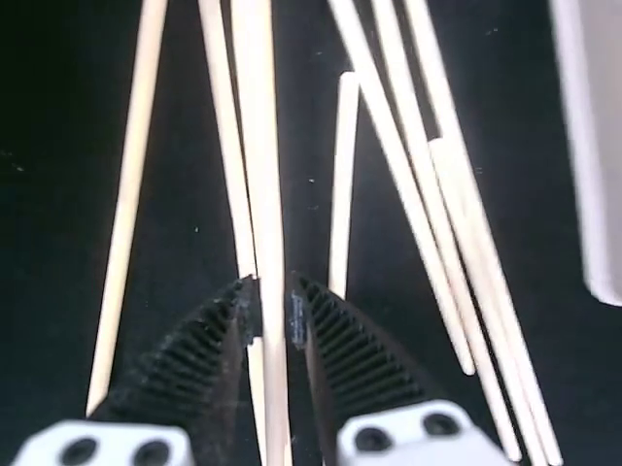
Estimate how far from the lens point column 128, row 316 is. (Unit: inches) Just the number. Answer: 5.9
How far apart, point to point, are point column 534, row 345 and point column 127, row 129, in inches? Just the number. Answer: 6.5
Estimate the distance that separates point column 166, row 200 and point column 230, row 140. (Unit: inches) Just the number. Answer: 1.1
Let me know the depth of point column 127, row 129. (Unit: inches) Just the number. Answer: 5.2
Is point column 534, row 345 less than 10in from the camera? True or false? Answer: true
